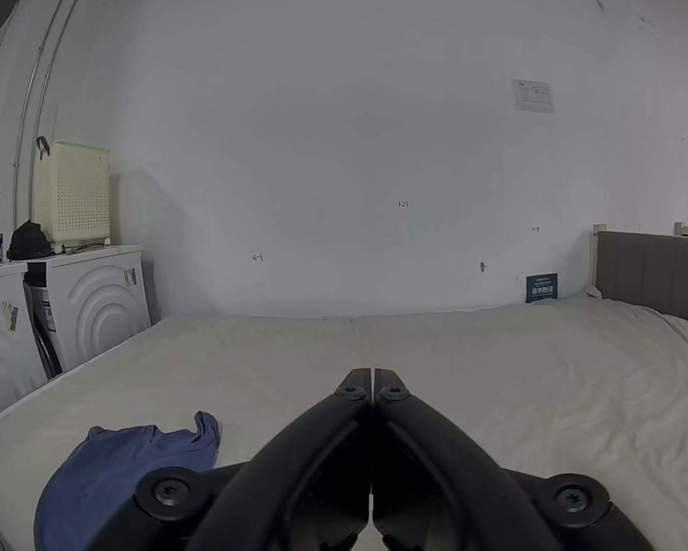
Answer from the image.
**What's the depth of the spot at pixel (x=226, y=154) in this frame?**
1.22 m from the camera.

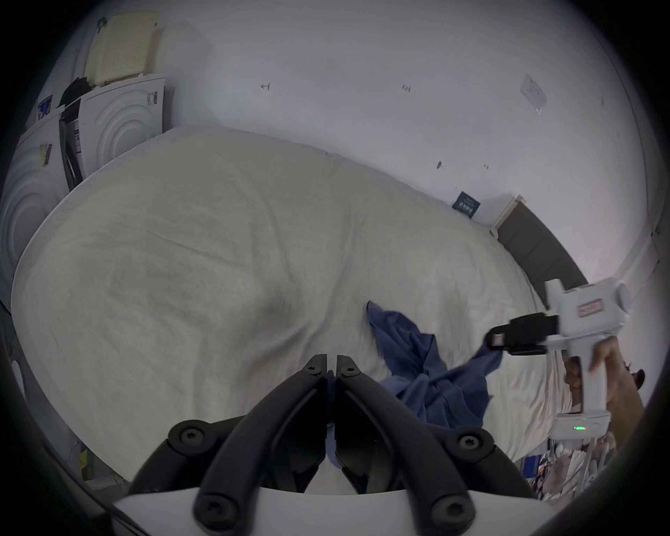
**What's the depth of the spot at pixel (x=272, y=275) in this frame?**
0.30 m from the camera.

